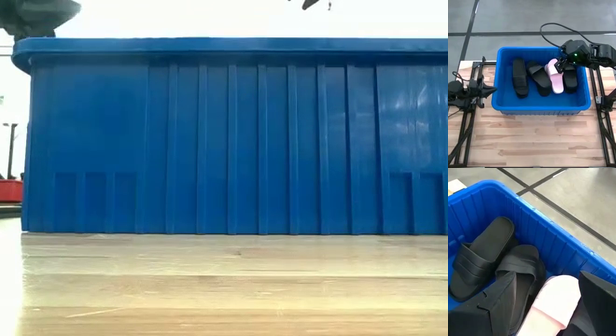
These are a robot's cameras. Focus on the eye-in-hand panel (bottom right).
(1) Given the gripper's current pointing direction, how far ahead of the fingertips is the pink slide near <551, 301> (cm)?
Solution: Approximately 21.1 cm.
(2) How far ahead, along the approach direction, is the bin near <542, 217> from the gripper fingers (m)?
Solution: 0.312 m ahead.
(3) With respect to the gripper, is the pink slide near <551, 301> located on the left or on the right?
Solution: Right, no doubt.
